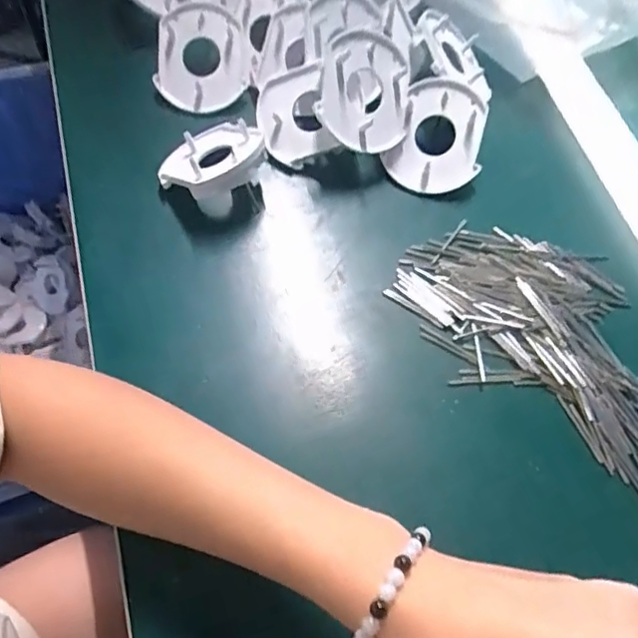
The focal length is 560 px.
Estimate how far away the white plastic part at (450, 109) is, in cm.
36.0
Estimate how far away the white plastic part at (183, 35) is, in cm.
38.1
